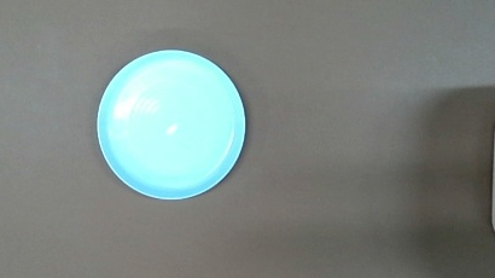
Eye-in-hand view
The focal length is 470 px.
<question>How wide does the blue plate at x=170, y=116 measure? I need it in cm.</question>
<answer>It's about 18.5 cm across.</answer>
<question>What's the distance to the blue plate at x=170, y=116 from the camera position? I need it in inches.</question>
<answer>I'd estimate 23.6 in.</answer>
